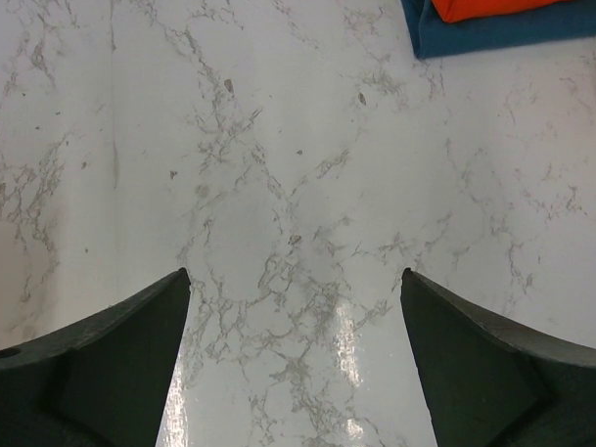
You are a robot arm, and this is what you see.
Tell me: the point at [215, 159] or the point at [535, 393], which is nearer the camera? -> point at [535, 393]
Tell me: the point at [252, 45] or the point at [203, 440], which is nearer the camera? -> point at [203, 440]
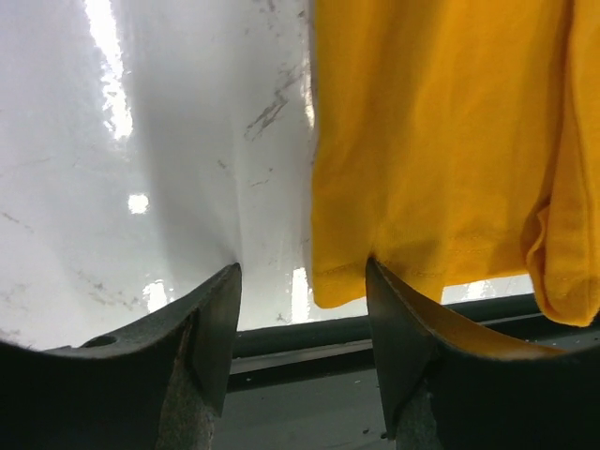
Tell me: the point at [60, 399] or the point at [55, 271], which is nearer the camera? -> point at [60, 399]
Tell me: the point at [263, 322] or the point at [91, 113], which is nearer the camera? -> point at [91, 113]
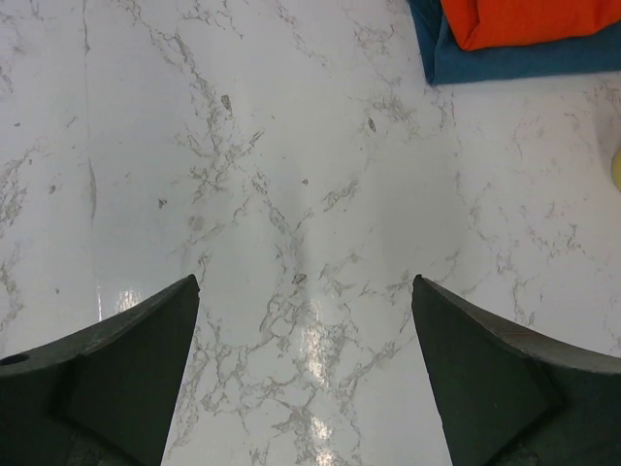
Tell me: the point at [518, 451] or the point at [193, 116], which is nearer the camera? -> point at [518, 451]
